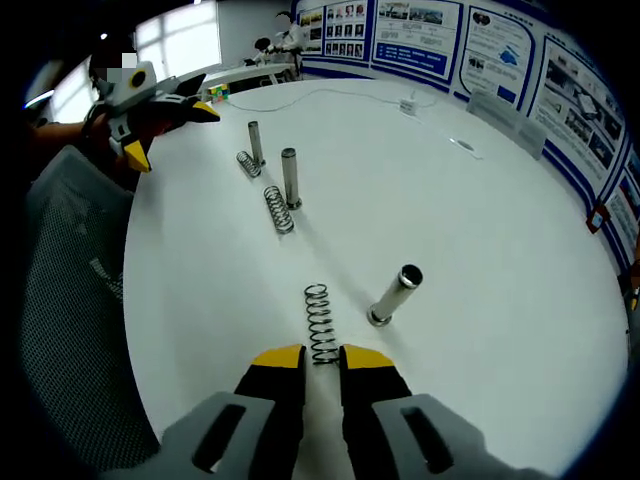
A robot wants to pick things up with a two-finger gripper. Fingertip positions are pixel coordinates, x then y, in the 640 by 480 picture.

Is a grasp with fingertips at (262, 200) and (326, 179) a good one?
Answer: Yes

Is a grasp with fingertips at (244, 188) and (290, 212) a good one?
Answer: No

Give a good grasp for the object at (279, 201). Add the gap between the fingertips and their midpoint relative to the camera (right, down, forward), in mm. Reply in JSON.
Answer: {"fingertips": [[265, 184], [313, 174]], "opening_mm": 43, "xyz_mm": [-30, -59, 175]}

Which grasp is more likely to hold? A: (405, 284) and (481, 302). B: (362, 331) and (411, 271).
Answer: B

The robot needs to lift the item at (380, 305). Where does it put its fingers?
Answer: [[354, 314], [422, 288]]

